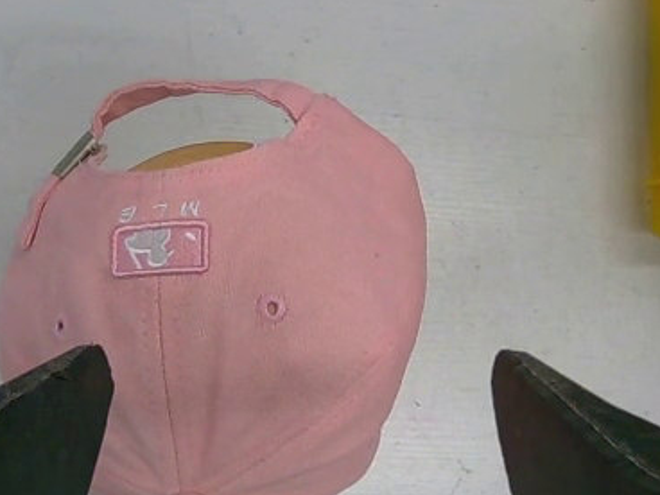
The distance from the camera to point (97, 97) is 0.439 m.
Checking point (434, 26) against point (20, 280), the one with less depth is point (20, 280).
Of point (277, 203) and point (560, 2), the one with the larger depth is point (560, 2).
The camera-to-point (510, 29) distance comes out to 0.484 m.
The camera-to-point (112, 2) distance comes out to 0.442 m.
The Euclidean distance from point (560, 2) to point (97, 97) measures 0.315 m.
